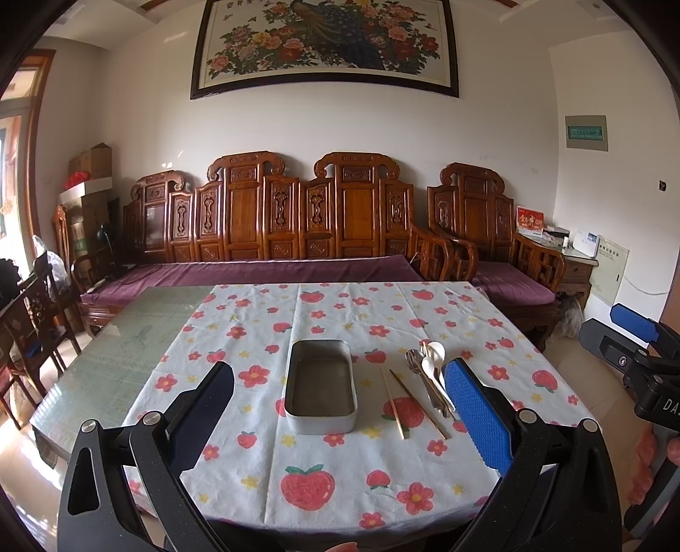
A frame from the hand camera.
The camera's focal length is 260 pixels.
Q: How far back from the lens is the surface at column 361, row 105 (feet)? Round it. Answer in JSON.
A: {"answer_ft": 4}
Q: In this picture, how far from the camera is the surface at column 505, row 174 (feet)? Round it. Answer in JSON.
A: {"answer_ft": 5}
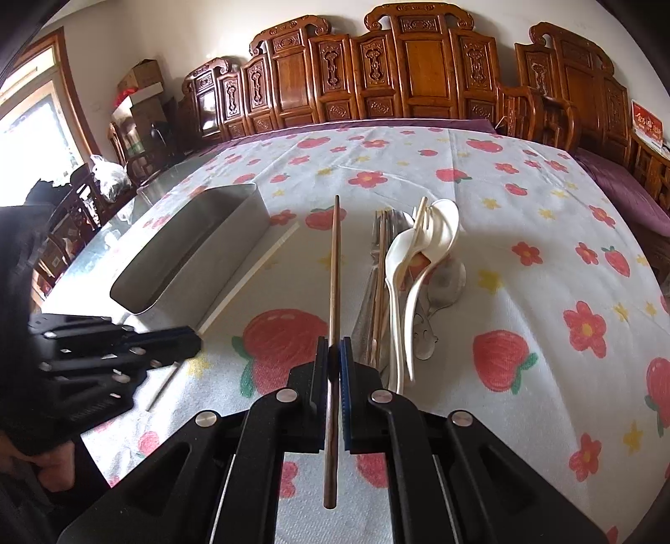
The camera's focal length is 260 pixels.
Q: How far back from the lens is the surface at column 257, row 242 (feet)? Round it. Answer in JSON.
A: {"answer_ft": 1}
